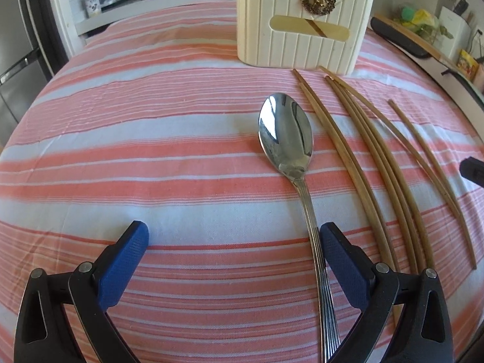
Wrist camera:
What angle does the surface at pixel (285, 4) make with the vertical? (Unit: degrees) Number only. 0
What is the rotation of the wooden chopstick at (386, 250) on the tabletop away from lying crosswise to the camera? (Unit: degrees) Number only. 77
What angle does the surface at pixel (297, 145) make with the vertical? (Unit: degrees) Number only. 68
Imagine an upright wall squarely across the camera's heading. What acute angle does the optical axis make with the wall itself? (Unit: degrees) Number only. 30
